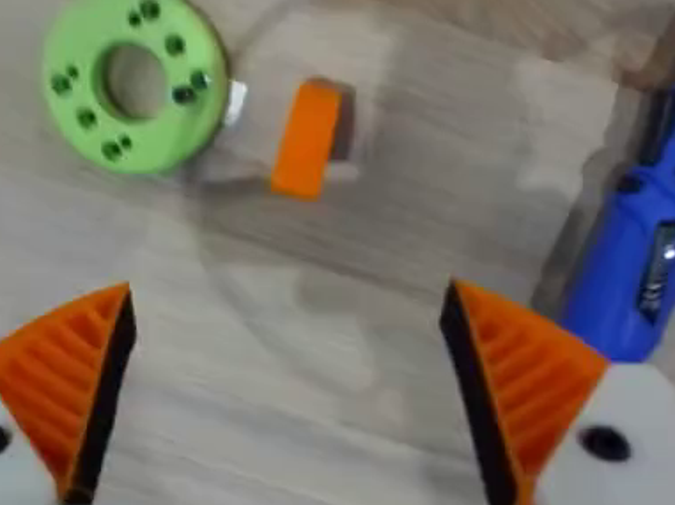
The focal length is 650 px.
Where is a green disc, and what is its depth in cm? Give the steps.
Position in the image: (126, 13)
Endpoints: (43, 77), (227, 77)
Size in the image = 227 − 43 = 184 px
Actual size ≈ 8.9 cm
Distance from the camera = focal length × actual size / size in the image = 650 × 8.9 / 184 = 31.4 cm
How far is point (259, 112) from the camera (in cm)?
32.9
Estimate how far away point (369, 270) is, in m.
0.35
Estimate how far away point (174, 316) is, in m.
0.37
